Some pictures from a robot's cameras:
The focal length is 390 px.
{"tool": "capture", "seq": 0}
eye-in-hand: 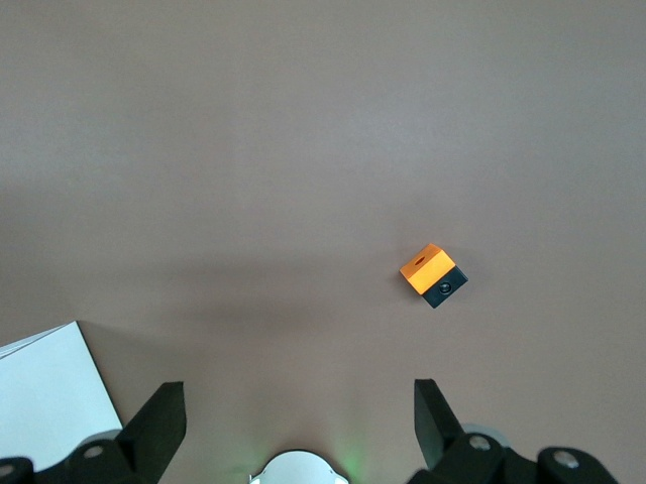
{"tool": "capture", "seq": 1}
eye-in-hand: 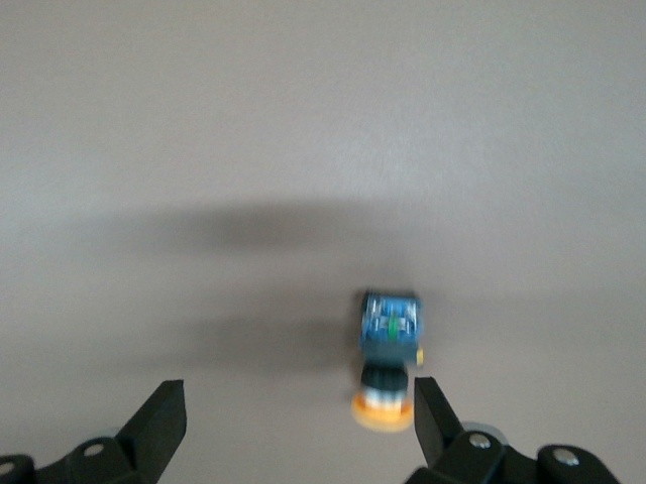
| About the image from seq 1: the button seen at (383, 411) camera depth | 9.1 inches |
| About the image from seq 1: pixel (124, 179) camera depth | 9.9 inches |
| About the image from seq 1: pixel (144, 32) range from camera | 9.4 inches |
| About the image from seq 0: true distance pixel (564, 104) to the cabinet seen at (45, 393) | 36.3 inches |
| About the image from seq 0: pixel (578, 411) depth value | 27.6 inches |
